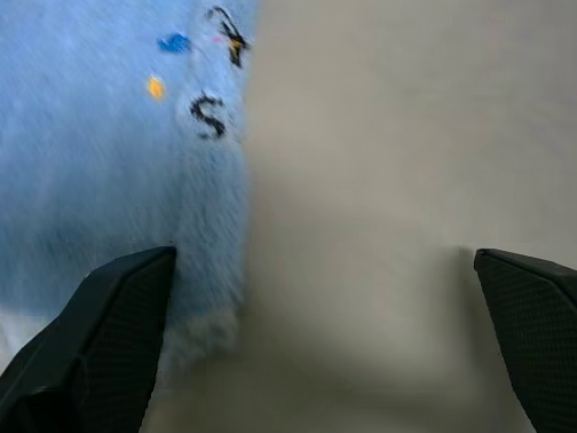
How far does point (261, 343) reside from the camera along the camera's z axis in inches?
3.93

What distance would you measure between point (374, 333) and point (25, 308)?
7.7cm

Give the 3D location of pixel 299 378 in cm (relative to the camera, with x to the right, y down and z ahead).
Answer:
(0.2, 3.5, 9.8)

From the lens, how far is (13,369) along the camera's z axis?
2.35 inches

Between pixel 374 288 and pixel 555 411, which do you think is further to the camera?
pixel 374 288

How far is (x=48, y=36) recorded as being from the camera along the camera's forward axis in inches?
5.07

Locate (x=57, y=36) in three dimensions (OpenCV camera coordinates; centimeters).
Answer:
(-6.7, -5.2, 12.9)

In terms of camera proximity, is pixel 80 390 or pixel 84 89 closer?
pixel 80 390

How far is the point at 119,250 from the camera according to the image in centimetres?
10.1

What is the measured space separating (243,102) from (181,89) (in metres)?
0.017

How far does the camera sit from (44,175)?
10.7 centimetres

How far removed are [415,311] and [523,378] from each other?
27 mm

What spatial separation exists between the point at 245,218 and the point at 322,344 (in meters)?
0.035

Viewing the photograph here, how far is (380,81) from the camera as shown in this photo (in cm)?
13.2

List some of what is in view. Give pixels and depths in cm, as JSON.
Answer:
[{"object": "towel", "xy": [49, 167], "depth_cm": 10.8}]

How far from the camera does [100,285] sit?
74 millimetres

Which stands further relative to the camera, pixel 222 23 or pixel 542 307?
pixel 222 23

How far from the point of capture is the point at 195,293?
0.320 feet
